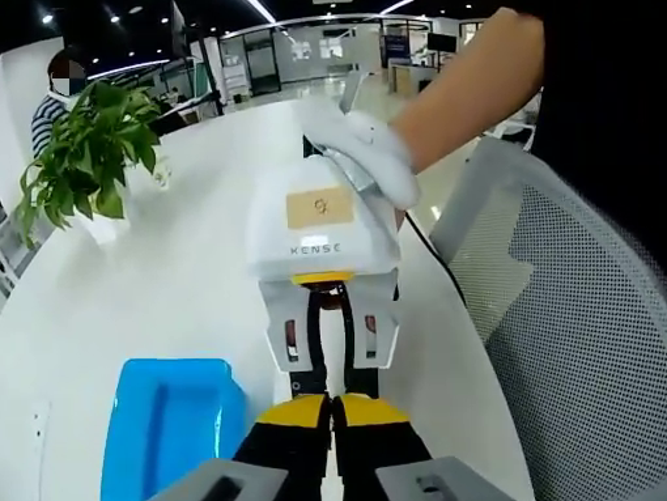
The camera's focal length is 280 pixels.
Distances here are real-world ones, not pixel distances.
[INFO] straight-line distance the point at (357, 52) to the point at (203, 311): 635 cm
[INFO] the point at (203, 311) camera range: 31 cm
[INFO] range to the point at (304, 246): 10 cm
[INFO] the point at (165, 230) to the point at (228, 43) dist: 634 cm
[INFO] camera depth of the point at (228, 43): 447 cm
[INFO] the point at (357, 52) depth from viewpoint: 486 cm
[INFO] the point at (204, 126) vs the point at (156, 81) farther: the point at (156, 81)
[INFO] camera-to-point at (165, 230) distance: 47 cm
